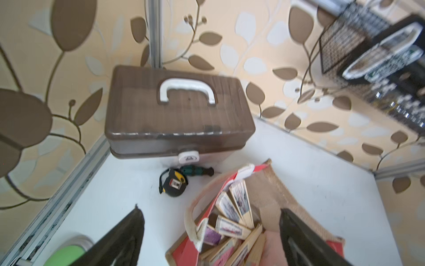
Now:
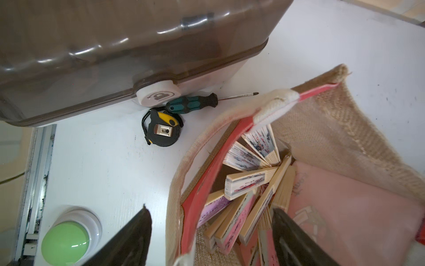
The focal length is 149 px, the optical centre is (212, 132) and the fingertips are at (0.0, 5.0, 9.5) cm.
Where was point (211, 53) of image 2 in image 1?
[216, 144]
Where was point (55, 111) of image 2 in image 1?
[134, 153]
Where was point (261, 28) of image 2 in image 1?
[241, 139]
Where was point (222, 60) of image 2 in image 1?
[220, 148]
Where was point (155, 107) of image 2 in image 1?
[173, 167]
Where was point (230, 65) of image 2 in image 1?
[223, 152]
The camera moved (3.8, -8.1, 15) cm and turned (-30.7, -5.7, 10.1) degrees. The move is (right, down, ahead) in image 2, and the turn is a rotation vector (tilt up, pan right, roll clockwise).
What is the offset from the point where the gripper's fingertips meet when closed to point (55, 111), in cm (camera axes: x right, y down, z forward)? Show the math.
In image 1: (134, 153)
Lens distortion: small
With the camera's turn undone = (134, 153) rotated by (30.7, 5.7, -10.1) degrees = (147, 84)
Parallax in x = 147 − 55 = 92 px
Pixels from centre = 147 − 212 = -65 px
Depth = (focal length × move right − pixels from centre × move ahead) / parallax = (149 × 3.8 − (-65) × 15) / 92 = (566.2 − (-975)) / 92 = 1541.2 / 92 = 16.8 cm
Right of the camera = (x − centre x) × depth / focal length = (55 − 212) × 16.8 / 149 = -17.7 cm
Down from the camera = (y − centre y) × depth / focal length = (111 − 132) × 16.8 / 149 = -2.4 cm
From the fingertips = (right, down, depth) − fingertips = (-17.7, -2.4, 16.8) − (0.0, 5.0, 9.5) = (-17.7, -7.4, 7.3) cm
Between the fingers? no
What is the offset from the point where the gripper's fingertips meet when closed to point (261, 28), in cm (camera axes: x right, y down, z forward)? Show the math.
In image 1: (241, 139)
Lens distortion: small, but non-square pixels can throw off triangulation
Depth by eye ≈ 15.3 cm
Right of the camera ≈ 5.1 cm
Down from the camera ≈ -10.1 cm
From the fingertips = (right, down, depth) − fingertips = (5.1, -10.1, 15.3) − (0.0, 5.0, 9.5) = (5.1, -15.1, 5.8) cm
Between the fingers? no
